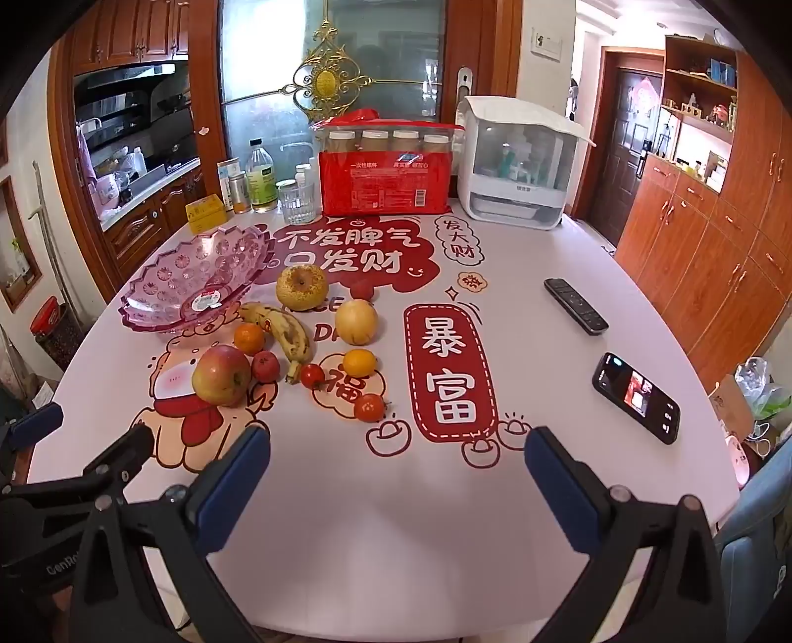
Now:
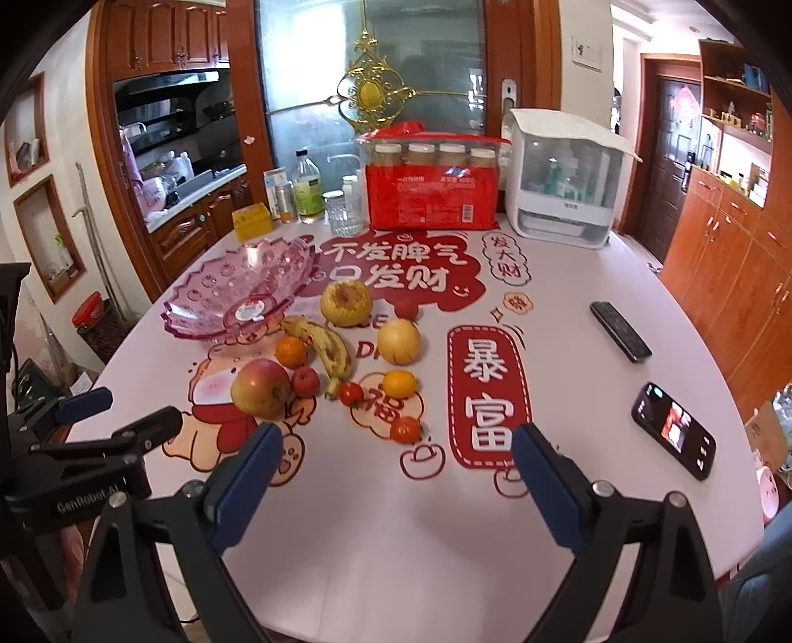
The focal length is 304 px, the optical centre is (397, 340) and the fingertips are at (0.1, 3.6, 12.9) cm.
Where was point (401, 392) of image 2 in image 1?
[362, 370]
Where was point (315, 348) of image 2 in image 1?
[273, 333]
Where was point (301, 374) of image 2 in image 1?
[261, 358]
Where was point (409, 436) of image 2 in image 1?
[373, 413]
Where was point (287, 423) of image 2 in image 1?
[250, 410]
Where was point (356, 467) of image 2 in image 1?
[322, 448]
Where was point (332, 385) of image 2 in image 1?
[292, 368]
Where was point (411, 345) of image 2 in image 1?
[369, 324]
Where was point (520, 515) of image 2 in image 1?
[490, 486]
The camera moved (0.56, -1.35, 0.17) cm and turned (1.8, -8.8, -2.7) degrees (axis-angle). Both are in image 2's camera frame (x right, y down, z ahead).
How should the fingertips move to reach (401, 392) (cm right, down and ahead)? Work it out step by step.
Match in image 1: (362, 370)
Lens distortion: small
Without the rotation = (362, 370) rotated by (-1.8, 8.8, 2.7) degrees = (407, 379)
Disparity in y = 379 − 392 = -13 px
Pixels from centre = 379 − 340 = 39 px
Depth = (focal length × move down − pixels from centre × move ahead) / disparity = (304 × (-1.35) − 39 × 0.17) / (-13) = (-410.4 − 6.63) / (-13) = -417.03 / (-13) = 32.1 cm
Right of the camera = (x − centre x) × depth / focal length = (401 − 397) × 32.1 / 304 = 0.4 cm
Down from the camera = (y − centre y) × depth / focal length = (392 − 340) × 32.1 / 304 = 5.5 cm
Offset = (right, down, depth) − fingertips = (0.4, 5.5, 32.1) − (0.1, 3.6, 12.9) = (0.3, 1.9, 19.2) cm
Would closing now pinch that exact spot? no
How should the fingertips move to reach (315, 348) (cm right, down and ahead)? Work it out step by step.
Match in image 1: (273, 333)
Lens distortion: too large to triangulate
Depth by eye ≈ 37.0 cm
Right of the camera ≈ -10.3 cm
Down from the camera ≈ 1.0 cm
Offset = (right, down, depth) − fingertips = (-10.3, 1.0, 37.0) − (0.1, 3.6, 12.9) = (-10.4, -2.6, 24.1) cm
Would closing now pinch that exact spot? no
